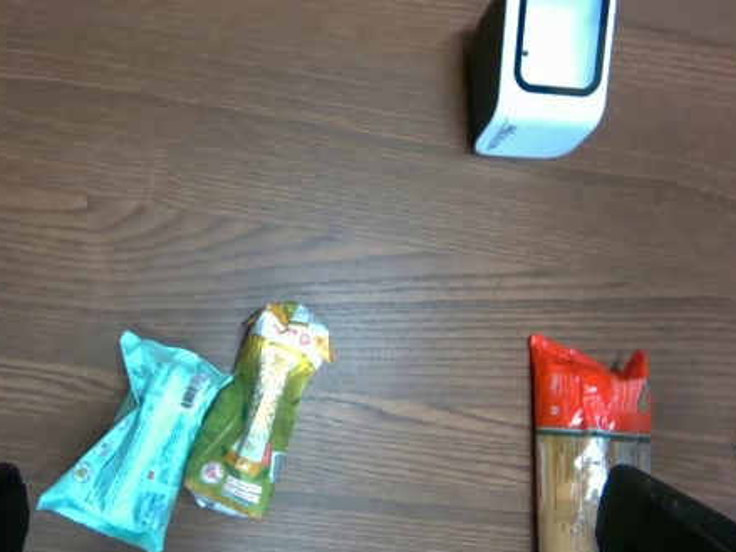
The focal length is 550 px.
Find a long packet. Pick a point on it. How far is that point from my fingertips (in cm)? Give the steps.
Where the fingertips would meet: pixel (299, 497), depth ≈ 9.5 cm
Long packet: pixel (240, 447), depth ≈ 34.7 cm
Forward = object depth - fingertip depth = 34.7 - 9.5 = 25.2 cm
Right of the fingertips ≈ -4.0 cm
Down from the fingertips ≈ 5.7 cm
Straight-line distance = √(forward² + right² + down²) = √(25.2² + (-4.0)² + 5.7²) = 26.1 cm
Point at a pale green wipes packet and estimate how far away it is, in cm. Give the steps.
Location: (118, 492)
Edge pixels: (98, 530), (172, 348)
Span in pixels = √((172 - 98)² + (530 - 348)²) = 196 px
True span ≈ 12.1 cm
Distance from the camera = focal length · true span / span in pixels = 550 · 12.1 / 196 = 34.0 cm
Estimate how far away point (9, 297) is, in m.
0.378
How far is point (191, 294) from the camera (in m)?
0.399
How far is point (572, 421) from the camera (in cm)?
42.0
